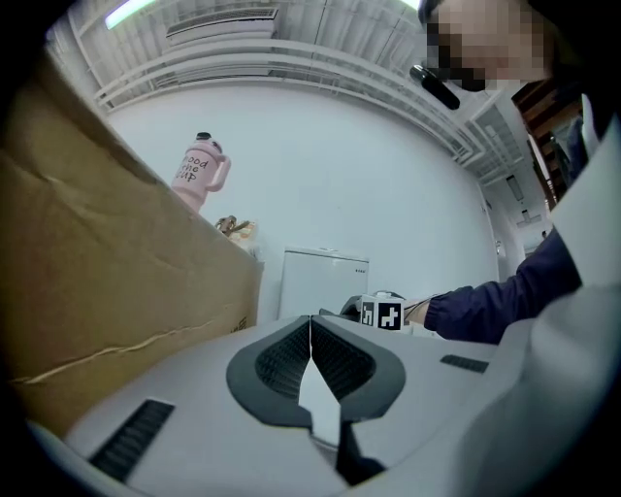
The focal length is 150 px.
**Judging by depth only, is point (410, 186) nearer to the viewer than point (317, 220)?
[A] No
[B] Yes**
A

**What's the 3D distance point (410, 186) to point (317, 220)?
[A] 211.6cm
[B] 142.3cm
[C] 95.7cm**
C

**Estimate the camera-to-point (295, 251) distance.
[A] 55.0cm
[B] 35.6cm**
A

